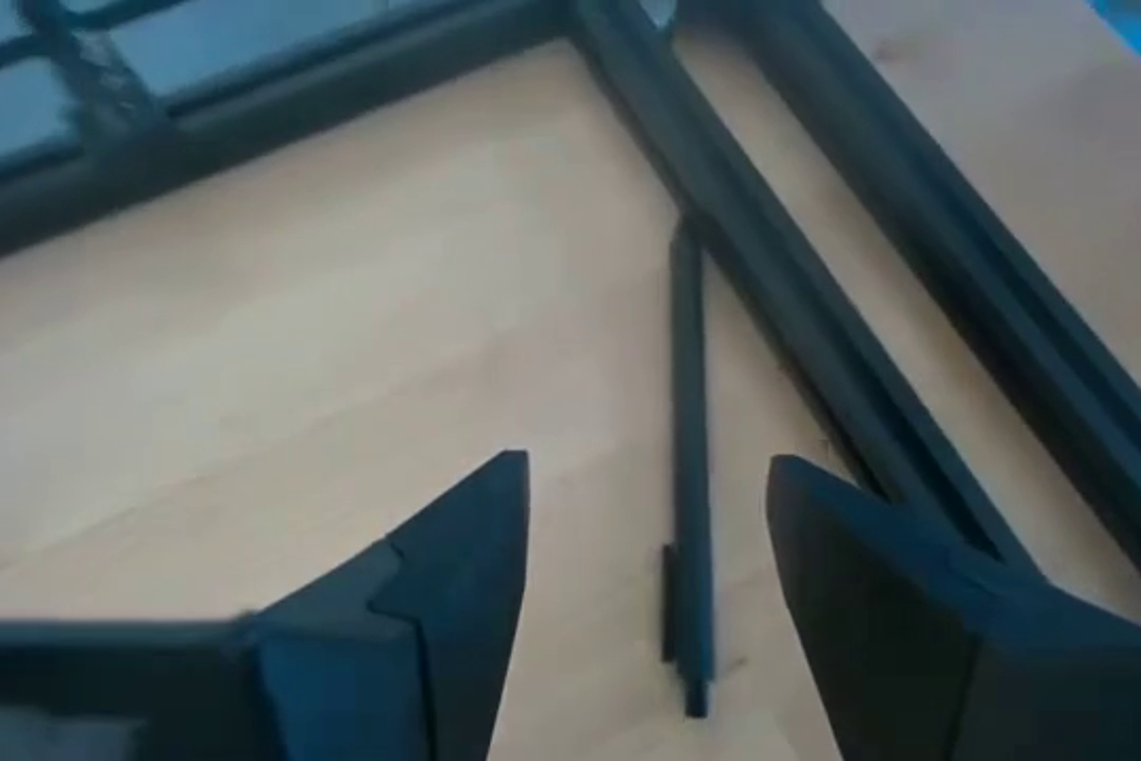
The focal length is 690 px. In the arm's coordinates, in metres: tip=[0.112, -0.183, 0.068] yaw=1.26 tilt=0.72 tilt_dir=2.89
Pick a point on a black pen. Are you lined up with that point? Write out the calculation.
Black pen: pixel (687, 487)
Where the gripper would land if lowered vertically: (642, 561)
Offset right in the picture ~ 0.013 m
Offset up in the picture ~ 0.020 m
Picture right, in the arm's axes = (cos(yaw), sin(yaw)) = (cos(1.26), sin(1.26)) = (0.306, 0.952)
Picture up, in the arm's axes = (-sin(yaw), cos(yaw)) = (-0.952, 0.306)
Move = offset right * picture right + offset up * picture up = 0.013 * (0.306, 0.952) + 0.020 * (-0.952, 0.306) = (-0.015, 0.018) m
New position = tip + move = (0.112, -0.183) + (-0.015, 0.018) = (0.097, -0.165) m
Distance to move = sqrt((-0.015)**2 + 0.018**2) = 0.023 m
Lined up (within 0.02 m)? 0.023 >= 0.02, so no
